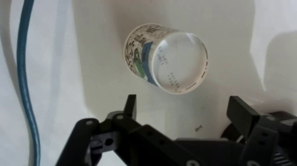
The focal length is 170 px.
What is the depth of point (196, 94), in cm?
31.0
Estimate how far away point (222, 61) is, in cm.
30.5
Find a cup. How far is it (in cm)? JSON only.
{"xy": [179, 62], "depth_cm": 15.5}
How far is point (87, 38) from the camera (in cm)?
24.2
